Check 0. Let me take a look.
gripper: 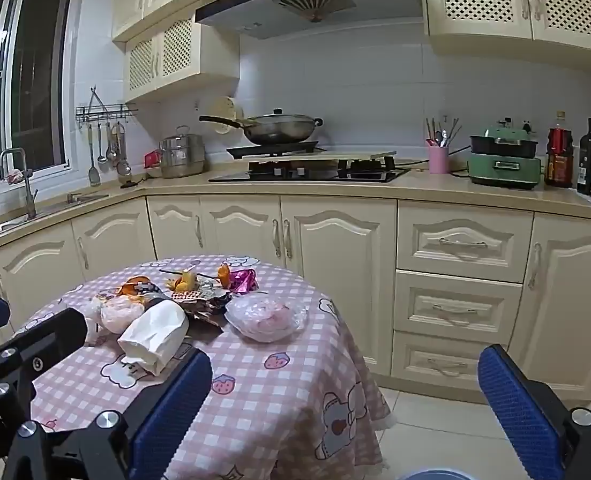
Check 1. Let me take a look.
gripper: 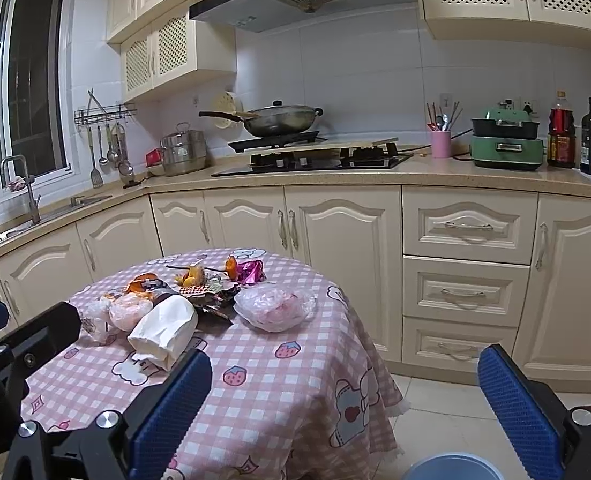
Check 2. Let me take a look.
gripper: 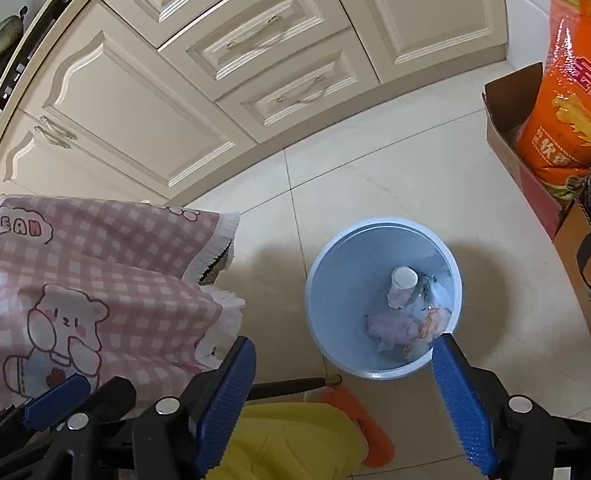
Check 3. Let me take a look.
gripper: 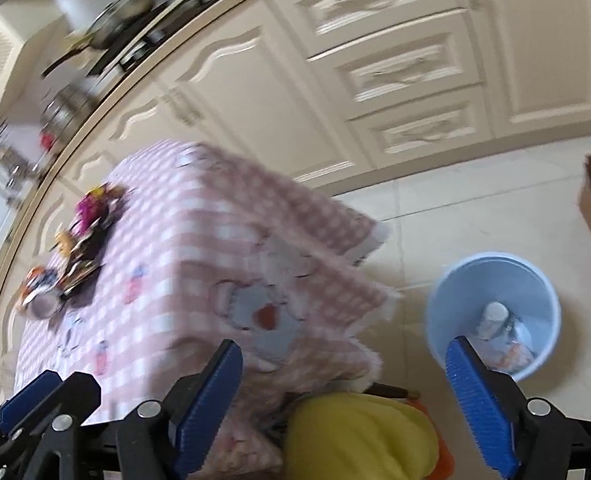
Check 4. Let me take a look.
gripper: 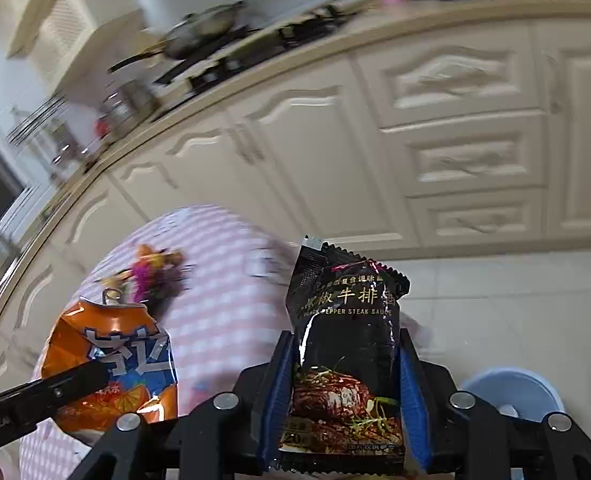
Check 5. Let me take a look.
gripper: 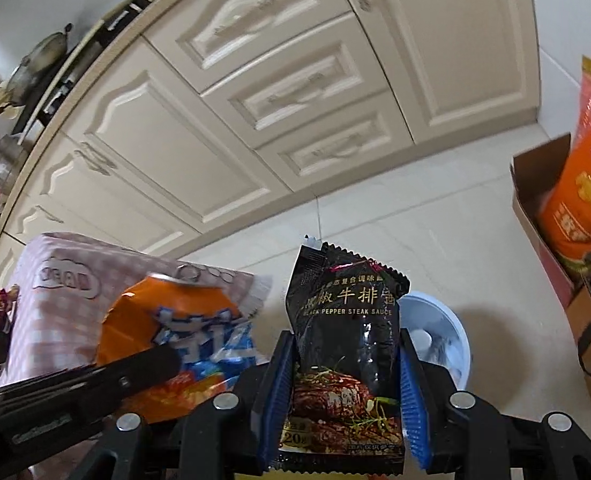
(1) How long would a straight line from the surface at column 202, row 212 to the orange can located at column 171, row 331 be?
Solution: 99.7 centimeters.
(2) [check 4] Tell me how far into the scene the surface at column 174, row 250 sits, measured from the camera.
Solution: 42.6 centimeters.
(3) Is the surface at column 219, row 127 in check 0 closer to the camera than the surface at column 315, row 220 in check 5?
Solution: No.
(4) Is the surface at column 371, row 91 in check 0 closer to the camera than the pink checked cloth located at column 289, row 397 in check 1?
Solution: No.
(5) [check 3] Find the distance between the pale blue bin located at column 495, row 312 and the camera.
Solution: 62.5 centimeters.
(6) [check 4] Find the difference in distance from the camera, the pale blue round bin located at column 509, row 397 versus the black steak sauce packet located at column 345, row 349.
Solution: 44.6 centimeters.
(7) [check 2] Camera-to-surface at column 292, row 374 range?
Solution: 77.4 centimeters.
